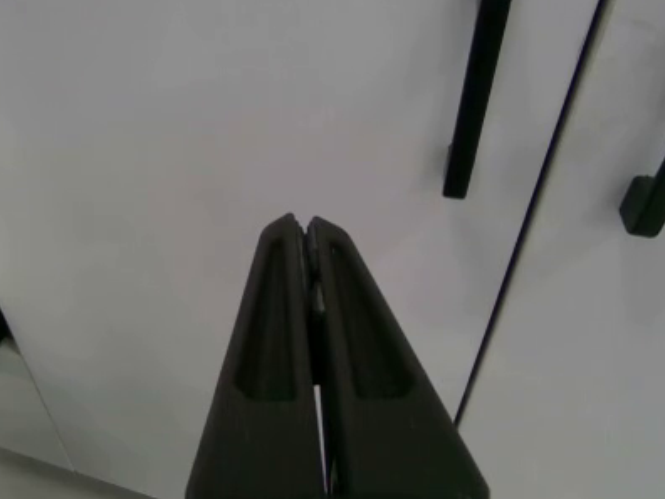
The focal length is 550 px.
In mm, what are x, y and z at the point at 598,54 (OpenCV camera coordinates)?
(96, -71, 209)

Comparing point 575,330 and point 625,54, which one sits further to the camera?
point 575,330

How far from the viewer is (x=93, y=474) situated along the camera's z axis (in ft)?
1.923

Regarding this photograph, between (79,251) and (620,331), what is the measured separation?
0.313 meters

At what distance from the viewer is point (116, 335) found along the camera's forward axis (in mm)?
388

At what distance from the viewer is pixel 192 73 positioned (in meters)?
0.247

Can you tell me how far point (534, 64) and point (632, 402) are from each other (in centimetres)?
19.5

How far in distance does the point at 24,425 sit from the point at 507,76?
0.573 m

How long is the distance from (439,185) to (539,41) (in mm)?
71

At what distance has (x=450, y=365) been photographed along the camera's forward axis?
12.81 inches

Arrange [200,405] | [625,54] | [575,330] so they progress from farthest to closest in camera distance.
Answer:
[200,405]
[575,330]
[625,54]

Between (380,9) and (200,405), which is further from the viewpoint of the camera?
(200,405)

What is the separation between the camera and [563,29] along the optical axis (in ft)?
0.682

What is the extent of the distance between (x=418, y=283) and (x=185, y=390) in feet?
0.720

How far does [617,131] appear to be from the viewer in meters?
0.225

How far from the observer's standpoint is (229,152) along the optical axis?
10.57 inches

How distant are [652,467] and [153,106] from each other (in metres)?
0.348

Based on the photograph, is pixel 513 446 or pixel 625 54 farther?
pixel 513 446

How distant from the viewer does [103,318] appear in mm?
379

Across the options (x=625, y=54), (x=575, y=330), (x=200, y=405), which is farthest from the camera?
(x=200, y=405)

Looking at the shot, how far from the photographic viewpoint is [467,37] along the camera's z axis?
21.7 centimetres

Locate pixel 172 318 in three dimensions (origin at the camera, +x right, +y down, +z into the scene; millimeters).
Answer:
(-109, 47, 360)

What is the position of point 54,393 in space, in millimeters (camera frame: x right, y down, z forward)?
(-256, 134, 474)
